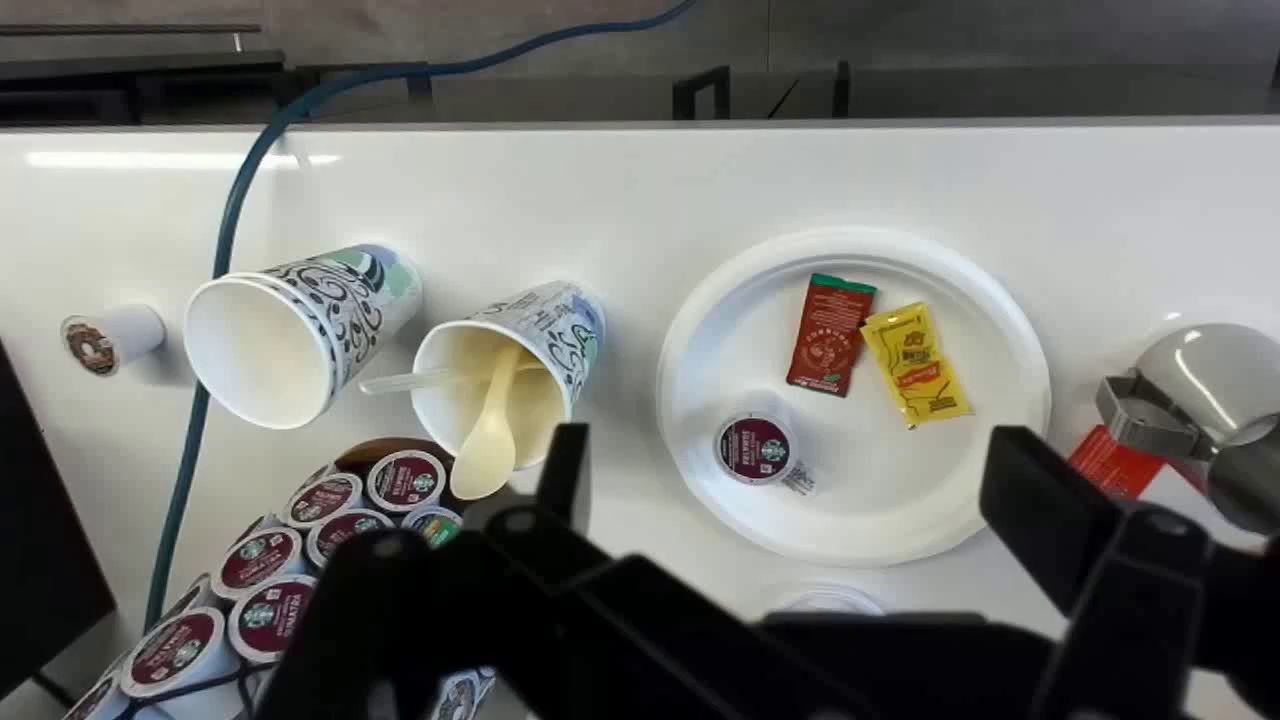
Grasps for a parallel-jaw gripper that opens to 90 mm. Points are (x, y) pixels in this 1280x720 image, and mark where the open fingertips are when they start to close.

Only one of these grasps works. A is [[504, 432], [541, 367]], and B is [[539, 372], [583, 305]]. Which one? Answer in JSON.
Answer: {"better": "B", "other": "too_narrow"}

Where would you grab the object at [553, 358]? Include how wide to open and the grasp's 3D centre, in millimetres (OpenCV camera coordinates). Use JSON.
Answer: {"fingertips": [[421, 449], [560, 439]], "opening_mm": 86, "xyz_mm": [-84, 44, 398]}

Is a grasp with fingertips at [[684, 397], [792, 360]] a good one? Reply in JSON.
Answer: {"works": false, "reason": "slips"}

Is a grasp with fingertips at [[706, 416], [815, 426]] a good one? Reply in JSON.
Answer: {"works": true}

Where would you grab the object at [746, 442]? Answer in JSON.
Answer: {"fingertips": [[705, 412], [816, 437]]}

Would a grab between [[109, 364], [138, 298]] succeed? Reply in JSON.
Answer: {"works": true}

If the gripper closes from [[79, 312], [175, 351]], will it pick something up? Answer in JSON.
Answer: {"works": true}

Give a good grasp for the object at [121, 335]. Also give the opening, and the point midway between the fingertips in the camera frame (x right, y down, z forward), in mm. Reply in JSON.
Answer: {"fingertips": [[97, 291], [152, 372]], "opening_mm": 68, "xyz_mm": [-385, -23, 546]}

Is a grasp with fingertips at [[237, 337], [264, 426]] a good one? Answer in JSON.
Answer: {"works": false, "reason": "finger_hits_object"}

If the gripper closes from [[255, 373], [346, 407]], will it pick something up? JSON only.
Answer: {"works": false, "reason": "finger_hits_object"}

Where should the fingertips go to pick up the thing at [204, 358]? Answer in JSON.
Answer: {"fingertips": [[297, 256], [347, 406]]}

